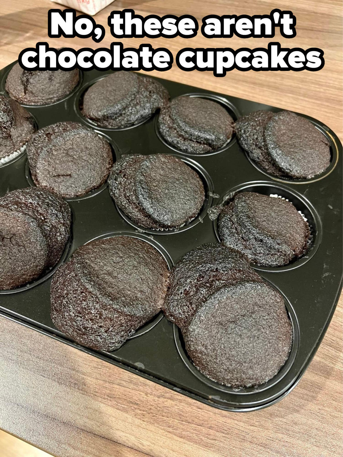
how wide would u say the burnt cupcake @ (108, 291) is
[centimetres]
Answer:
About 7.5 centimeters
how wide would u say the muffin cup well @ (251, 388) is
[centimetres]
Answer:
About 6.6 centimeters
